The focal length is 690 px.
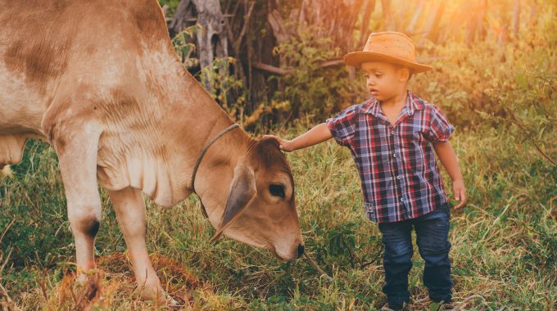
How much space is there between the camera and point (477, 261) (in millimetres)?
3910

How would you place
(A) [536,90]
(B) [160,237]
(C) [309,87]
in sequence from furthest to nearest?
(C) [309,87] > (A) [536,90] > (B) [160,237]

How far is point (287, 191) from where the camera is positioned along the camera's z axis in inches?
132

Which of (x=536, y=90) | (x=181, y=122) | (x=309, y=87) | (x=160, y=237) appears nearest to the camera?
(x=181, y=122)

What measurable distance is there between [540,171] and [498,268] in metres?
1.43

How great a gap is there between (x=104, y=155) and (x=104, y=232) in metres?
1.11

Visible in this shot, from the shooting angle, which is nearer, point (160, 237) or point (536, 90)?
point (160, 237)

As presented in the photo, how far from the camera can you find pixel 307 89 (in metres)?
6.63

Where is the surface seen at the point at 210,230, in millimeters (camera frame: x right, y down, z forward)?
(-410, 455, 4160)

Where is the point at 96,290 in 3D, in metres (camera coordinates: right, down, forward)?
(-0.75, 0.56, 2.82)

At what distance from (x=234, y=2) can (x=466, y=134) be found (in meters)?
2.71

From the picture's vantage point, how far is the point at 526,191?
15.4 feet

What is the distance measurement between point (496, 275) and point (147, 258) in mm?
1904

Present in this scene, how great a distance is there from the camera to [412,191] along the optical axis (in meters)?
3.24

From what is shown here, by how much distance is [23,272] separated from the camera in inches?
146

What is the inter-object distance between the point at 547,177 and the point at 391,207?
209cm

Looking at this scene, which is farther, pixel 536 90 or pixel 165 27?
pixel 536 90

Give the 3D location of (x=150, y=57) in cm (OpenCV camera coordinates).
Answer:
(-63, -48, 337)

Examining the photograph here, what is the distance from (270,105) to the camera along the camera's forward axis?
697 cm

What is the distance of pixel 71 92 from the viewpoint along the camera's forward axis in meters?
3.20

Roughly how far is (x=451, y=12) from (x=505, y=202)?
4.21 metres

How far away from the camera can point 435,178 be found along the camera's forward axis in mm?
3297

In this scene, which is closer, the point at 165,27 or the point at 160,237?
the point at 165,27
